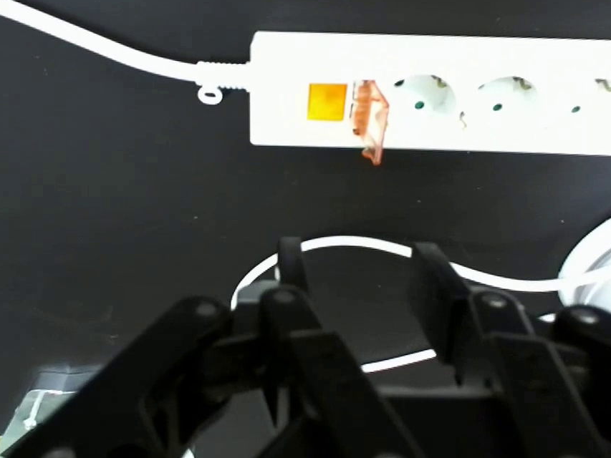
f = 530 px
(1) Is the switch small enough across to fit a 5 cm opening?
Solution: yep
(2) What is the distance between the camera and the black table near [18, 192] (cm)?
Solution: It's 35.9 cm away.
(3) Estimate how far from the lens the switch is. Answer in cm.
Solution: The switch sits about 27.4 cm away.
